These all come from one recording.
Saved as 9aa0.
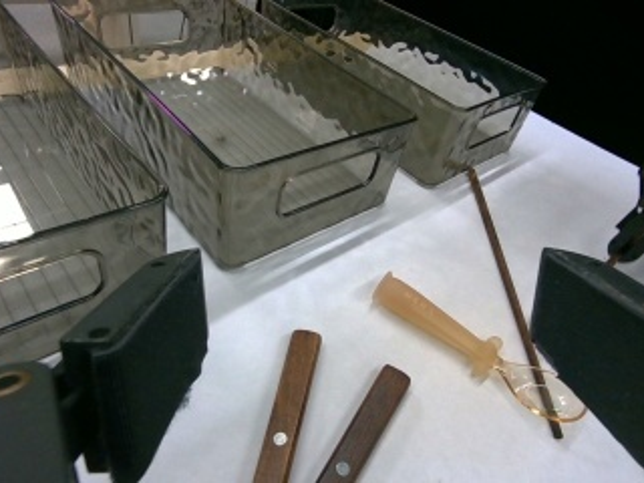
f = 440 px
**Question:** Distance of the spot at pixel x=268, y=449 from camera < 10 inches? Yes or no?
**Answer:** yes

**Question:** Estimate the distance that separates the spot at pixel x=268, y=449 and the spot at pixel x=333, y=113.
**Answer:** 10.4 inches

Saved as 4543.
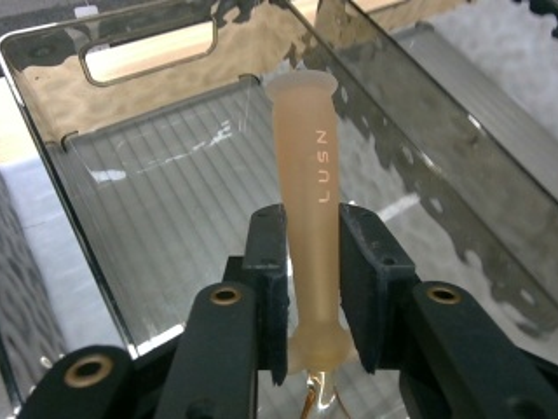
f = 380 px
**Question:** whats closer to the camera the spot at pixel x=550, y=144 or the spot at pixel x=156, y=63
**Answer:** the spot at pixel x=156, y=63

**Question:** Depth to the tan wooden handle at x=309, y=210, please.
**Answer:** 3.4 inches

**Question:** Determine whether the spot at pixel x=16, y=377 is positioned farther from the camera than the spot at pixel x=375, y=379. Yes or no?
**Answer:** no

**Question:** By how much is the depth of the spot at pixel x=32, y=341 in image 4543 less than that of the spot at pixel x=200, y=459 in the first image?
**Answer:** 1.7 inches

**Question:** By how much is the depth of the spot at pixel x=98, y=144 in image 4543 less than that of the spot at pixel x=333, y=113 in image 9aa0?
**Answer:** 4.5 inches

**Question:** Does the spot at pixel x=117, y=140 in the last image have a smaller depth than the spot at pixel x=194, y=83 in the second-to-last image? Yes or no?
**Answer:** yes

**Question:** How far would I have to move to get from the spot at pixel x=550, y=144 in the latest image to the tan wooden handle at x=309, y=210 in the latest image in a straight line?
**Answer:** 12.3 inches

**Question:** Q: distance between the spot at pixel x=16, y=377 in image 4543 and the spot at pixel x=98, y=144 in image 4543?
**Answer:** 6.5 inches

